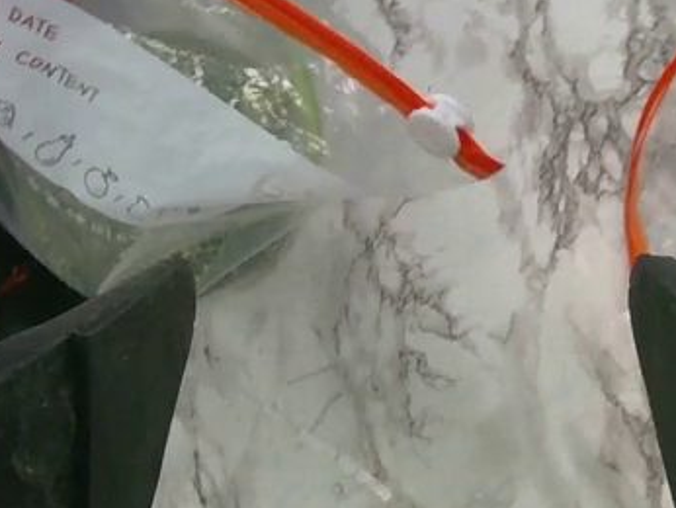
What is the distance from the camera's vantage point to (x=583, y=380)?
0.387 m

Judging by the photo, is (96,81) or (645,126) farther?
(645,126)

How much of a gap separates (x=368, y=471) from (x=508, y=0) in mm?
318

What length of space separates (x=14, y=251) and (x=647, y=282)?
47.0 cm

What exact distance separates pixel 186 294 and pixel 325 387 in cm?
29.6

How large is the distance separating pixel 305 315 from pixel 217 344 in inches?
2.22

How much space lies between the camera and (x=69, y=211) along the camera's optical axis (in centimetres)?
24.9

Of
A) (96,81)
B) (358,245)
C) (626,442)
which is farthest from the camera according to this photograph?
(358,245)

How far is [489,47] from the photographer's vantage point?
0.497 meters

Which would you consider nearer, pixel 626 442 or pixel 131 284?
pixel 131 284

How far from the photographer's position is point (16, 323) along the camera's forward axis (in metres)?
0.537

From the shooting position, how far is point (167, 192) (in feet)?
0.748

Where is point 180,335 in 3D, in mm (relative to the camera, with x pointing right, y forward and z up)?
(-28, 148, -14)

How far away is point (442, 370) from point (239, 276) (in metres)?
0.146

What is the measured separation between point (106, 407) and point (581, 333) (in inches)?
12.77

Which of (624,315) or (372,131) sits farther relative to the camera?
(624,315)

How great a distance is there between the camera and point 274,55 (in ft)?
0.685

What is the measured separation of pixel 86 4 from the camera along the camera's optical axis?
0.702 ft

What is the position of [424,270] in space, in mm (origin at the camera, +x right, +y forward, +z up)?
(51, 447, -9)

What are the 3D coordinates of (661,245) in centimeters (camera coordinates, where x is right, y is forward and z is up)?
(17.4, 39.9, 0.4)

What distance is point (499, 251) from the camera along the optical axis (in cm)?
43.4

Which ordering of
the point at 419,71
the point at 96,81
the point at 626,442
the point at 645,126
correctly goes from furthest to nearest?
the point at 419,71
the point at 645,126
the point at 626,442
the point at 96,81

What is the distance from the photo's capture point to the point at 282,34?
8.04 inches
